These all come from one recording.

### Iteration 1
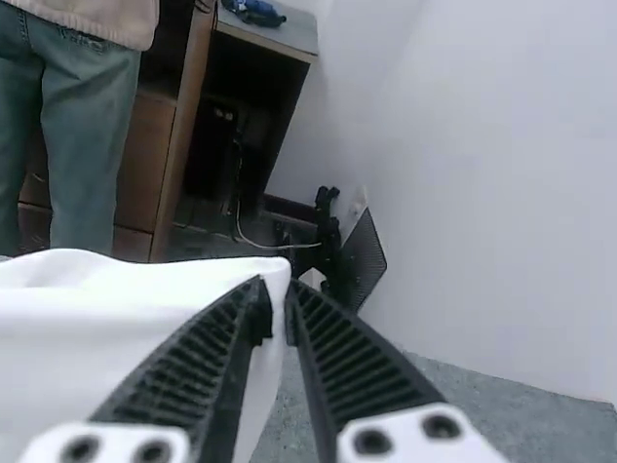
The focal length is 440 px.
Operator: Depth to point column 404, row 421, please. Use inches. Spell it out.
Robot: Three inches
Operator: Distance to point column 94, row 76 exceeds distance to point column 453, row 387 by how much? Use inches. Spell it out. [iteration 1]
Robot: Twelve inches

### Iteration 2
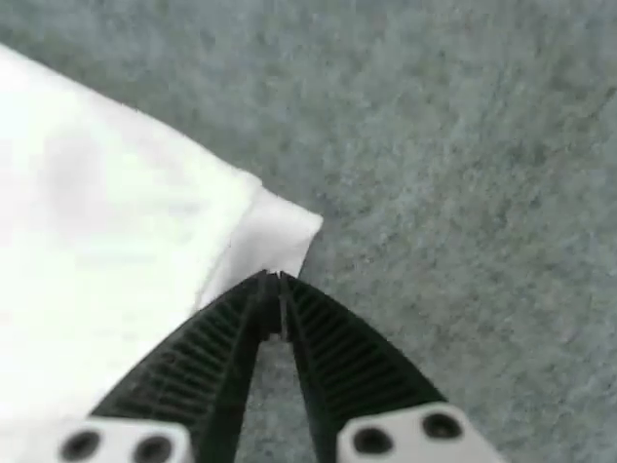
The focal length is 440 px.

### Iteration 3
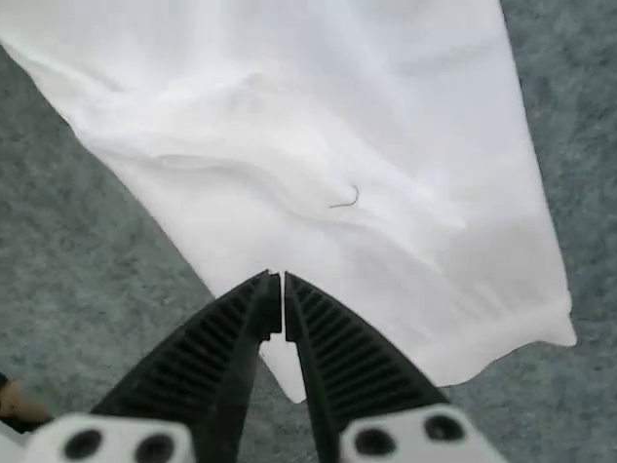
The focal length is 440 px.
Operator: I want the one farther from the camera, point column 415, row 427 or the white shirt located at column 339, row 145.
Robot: The white shirt located at column 339, row 145
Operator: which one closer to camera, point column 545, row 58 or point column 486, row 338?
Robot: Point column 545, row 58
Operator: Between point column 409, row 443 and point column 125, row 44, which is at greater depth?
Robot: Point column 125, row 44
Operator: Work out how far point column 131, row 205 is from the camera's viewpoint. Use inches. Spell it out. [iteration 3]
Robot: Seven inches
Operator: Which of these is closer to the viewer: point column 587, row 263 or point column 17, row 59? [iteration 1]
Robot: Point column 587, row 263

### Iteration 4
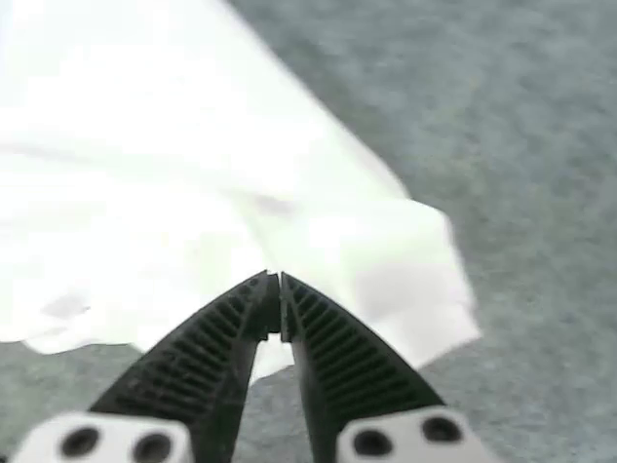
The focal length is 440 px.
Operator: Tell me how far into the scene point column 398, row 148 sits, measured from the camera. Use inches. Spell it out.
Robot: Six inches
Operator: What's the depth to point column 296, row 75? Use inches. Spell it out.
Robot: Six inches
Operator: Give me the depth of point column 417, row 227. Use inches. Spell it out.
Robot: Seven inches

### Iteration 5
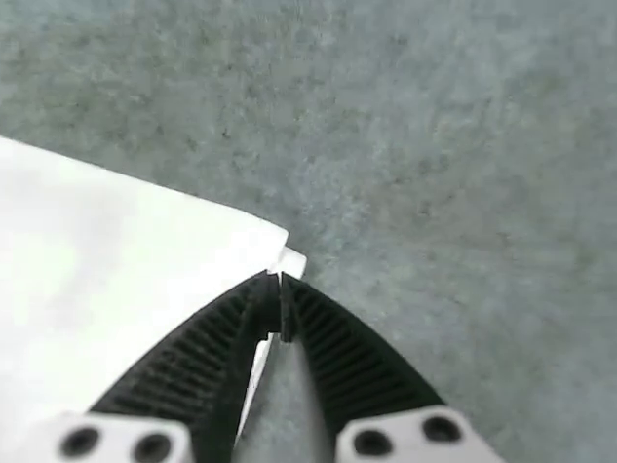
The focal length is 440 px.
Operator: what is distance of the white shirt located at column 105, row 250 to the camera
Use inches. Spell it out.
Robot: Seven inches
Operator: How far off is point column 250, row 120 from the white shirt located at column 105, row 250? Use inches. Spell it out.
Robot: Three inches
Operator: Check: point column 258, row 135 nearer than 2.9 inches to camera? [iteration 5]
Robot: Nope
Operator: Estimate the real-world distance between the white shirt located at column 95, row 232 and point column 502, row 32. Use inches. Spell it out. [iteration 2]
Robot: Five inches
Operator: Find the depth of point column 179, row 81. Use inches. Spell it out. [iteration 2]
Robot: Five inches
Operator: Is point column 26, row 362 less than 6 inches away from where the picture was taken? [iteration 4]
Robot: Nope
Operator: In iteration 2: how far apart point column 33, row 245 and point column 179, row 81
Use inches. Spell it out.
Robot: Two inches
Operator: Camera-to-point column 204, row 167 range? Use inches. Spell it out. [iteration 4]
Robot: Six inches
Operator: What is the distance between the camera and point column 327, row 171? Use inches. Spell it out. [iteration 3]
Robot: Six inches
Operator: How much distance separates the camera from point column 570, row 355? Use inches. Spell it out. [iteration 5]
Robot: Eight inches
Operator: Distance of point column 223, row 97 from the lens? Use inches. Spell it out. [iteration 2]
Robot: Five inches
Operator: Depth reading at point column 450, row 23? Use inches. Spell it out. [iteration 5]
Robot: Seven inches
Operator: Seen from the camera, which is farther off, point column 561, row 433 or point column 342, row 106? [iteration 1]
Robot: Point column 342, row 106
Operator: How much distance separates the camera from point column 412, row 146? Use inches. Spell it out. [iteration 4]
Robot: Six inches
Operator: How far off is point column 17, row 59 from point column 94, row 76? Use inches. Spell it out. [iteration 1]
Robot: Five inches
